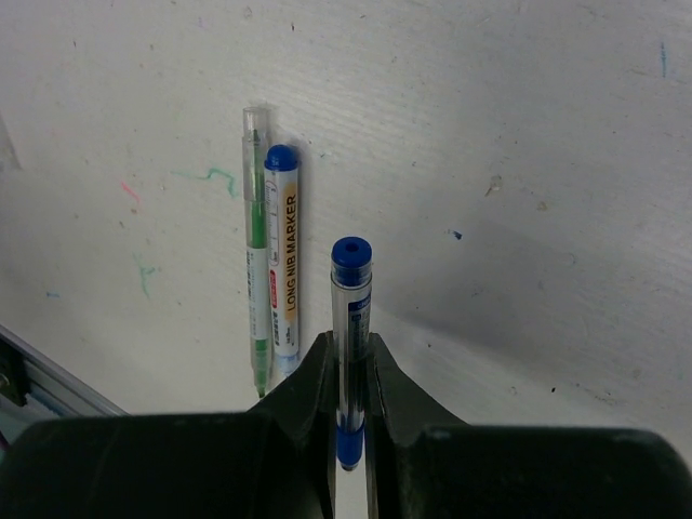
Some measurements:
How far is pixel <455, 182> from where the picture was taken, in cm? Answer: 13.2
Given 20 cm, is pixel <649, 245> nearer the camera than that? Answer: Yes
Checking: how far is pixel <521, 187> from my camera right now, in cm? Answer: 12.4
Which is at less depth: pixel <648, 146> or pixel <76, 245>? Answer: pixel <648, 146>
need distance pixel <455, 182> to pixel <76, 245>
Answer in cm. Answer: 22.4
